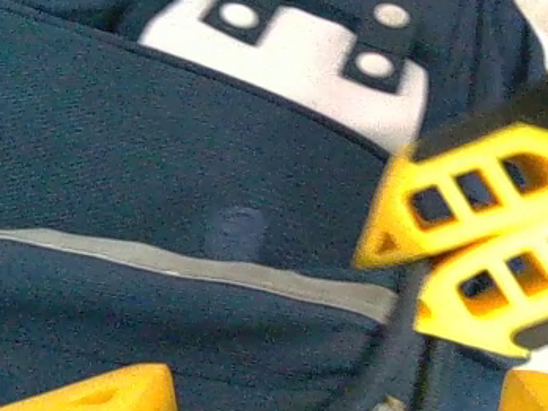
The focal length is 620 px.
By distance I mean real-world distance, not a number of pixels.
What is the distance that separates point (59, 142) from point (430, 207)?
0.121 m

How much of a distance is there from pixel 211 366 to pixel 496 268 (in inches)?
2.50

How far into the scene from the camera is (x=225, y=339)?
130 mm

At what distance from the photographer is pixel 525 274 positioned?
13.3 centimetres

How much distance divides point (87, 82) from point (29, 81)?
0.018 m

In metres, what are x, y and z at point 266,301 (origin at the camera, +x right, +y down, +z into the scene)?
(-0.001, 0.019, 0.127)

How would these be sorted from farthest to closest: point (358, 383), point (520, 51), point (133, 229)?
point (520, 51)
point (133, 229)
point (358, 383)

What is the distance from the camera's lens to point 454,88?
0.267 meters

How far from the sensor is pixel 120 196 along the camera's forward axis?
0.648ft

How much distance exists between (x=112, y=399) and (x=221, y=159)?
0.443 ft

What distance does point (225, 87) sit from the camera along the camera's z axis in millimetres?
225

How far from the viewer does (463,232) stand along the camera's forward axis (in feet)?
0.434

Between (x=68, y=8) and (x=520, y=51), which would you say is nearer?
(x=68, y=8)

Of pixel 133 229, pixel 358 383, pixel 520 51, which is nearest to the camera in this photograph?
pixel 358 383

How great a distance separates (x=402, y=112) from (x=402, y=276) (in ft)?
0.415

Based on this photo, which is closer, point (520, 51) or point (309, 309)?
point (309, 309)

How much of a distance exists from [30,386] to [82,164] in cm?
7.1

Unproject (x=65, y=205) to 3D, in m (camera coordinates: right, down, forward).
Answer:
(-0.062, 0.000, 0.193)

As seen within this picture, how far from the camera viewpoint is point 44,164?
197mm

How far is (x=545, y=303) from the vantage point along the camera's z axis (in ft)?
0.415

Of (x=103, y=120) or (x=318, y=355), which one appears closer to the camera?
(x=318, y=355)

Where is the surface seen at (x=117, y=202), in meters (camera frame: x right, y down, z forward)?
(-0.048, -0.001, 0.197)

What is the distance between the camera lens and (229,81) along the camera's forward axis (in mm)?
225
